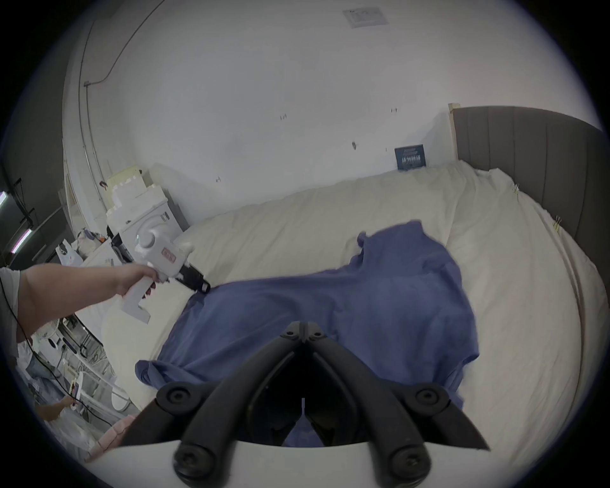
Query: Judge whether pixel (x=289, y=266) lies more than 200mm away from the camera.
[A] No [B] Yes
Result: B
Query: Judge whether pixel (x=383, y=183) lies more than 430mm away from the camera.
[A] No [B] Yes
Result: B
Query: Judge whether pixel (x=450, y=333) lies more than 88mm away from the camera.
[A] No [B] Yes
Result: B
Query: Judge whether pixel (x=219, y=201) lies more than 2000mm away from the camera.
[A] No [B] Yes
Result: A
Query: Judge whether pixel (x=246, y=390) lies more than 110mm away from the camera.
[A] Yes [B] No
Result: B
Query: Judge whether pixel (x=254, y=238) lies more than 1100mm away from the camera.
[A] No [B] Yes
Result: A
